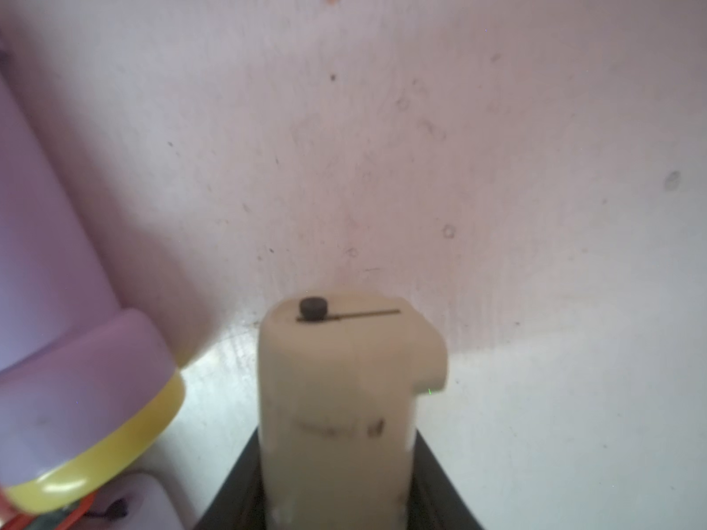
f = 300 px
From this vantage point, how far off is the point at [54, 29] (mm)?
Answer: 73
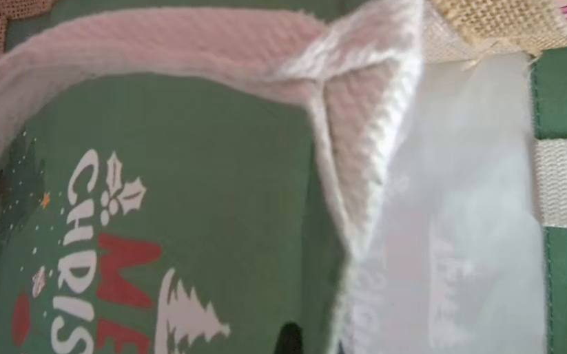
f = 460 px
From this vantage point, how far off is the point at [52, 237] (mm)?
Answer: 154
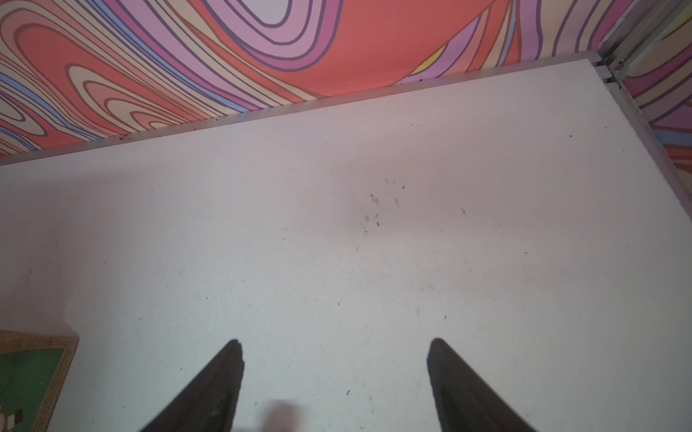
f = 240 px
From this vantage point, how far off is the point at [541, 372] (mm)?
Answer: 219
